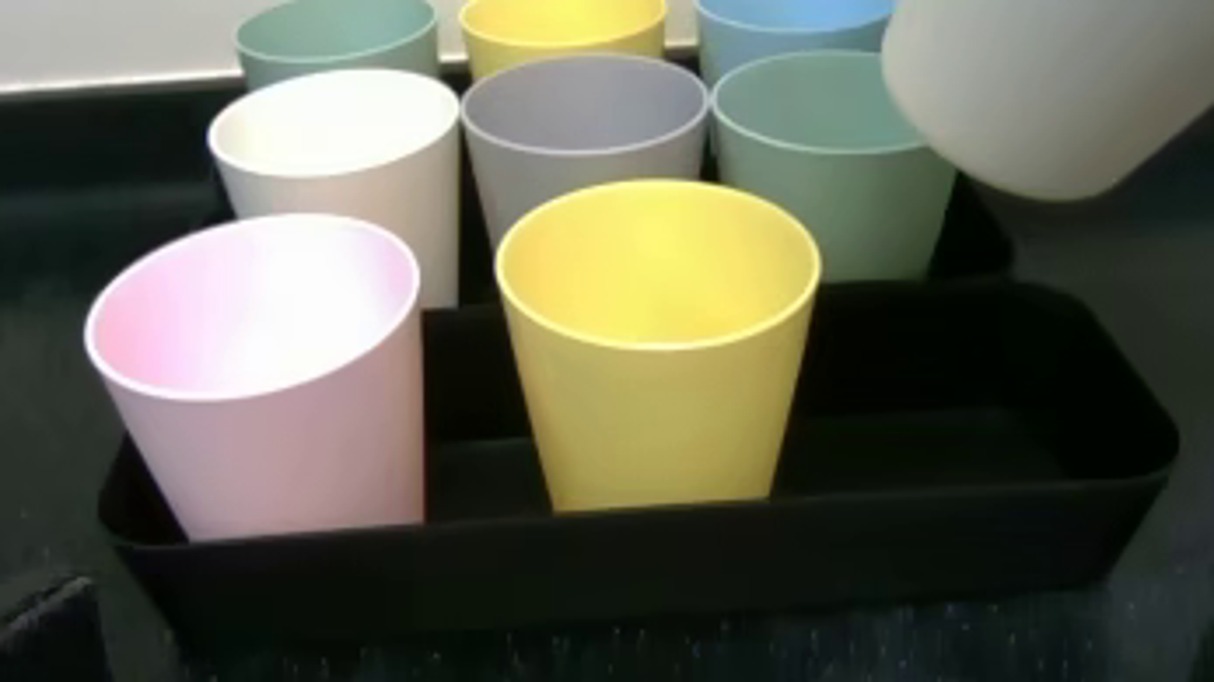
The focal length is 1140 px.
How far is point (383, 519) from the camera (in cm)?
27.3
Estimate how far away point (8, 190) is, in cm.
51.9
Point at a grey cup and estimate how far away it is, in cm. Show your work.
Pixel: (582, 120)
Edges: (474, 166), (703, 89)
Span in pixels = √((703 - 474)² + (166 - 89)²) = 242 px
Real span ≈ 7.7 cm
Distance from the camera = focal length × real span / span in pixels = 1140 × 7.7 / 242 = 36.3 cm
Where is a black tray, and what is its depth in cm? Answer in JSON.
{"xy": [977, 459], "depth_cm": 33.1}
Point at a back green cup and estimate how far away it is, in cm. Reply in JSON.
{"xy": [855, 155], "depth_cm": 31.4}
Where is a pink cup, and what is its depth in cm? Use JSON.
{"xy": [253, 327], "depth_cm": 29.2}
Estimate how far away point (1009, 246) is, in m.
0.359
